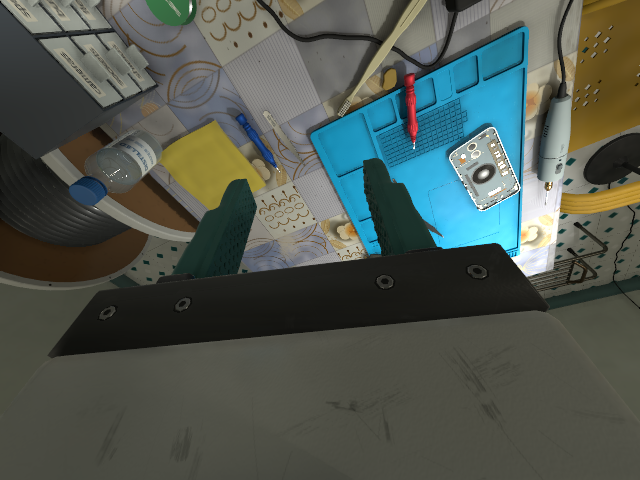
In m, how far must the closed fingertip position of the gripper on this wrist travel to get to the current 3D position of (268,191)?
0.350

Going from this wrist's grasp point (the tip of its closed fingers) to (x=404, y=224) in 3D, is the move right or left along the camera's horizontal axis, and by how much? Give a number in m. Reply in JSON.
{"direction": "right", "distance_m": 0.038}

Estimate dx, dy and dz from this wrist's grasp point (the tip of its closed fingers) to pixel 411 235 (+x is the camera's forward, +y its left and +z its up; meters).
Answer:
(-0.061, -0.039, -0.030)

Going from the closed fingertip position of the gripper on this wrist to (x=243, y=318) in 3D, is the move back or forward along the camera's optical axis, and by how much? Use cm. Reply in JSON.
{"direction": "back", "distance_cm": 9.0}

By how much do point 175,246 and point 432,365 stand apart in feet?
5.693

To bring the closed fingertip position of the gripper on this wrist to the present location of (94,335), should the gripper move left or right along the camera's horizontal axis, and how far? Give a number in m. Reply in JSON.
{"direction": "left", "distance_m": 0.047}

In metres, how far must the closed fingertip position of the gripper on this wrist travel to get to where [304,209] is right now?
0.363

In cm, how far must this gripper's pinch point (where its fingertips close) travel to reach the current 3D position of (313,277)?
9.4

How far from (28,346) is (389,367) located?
1.842 m

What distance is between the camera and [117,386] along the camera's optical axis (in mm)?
51

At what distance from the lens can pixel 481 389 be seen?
0.135 feet

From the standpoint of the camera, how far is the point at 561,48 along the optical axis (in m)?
0.338

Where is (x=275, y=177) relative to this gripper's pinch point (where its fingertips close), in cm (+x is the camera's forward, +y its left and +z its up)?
(31.5, 7.2, 8.0)

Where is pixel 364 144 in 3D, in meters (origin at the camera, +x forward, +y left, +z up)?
(0.424, -0.073, 0.157)

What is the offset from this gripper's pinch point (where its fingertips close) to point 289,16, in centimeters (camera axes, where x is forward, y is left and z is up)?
(17.1, 3.0, 24.5)

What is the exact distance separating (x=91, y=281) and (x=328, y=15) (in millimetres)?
898

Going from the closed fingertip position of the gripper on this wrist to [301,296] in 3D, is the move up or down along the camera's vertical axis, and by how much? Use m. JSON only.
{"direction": "down", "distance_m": 0.045}

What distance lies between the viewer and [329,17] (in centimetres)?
32.2

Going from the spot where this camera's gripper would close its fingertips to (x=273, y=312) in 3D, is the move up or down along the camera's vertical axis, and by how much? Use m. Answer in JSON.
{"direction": "down", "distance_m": 0.049}

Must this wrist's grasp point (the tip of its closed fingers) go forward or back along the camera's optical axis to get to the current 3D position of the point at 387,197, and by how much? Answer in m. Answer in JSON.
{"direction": "back", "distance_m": 0.041}
